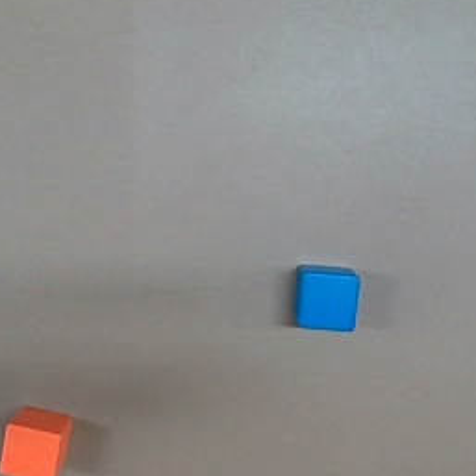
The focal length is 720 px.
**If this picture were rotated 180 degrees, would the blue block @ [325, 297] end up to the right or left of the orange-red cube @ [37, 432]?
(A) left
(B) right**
(A) left

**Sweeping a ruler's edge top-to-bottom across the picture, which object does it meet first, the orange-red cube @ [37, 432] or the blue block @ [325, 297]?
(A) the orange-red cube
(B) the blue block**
(B) the blue block

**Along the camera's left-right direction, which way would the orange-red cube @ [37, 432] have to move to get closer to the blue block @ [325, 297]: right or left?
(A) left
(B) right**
(B) right

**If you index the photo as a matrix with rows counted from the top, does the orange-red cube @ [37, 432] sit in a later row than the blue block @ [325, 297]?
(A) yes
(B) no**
(A) yes

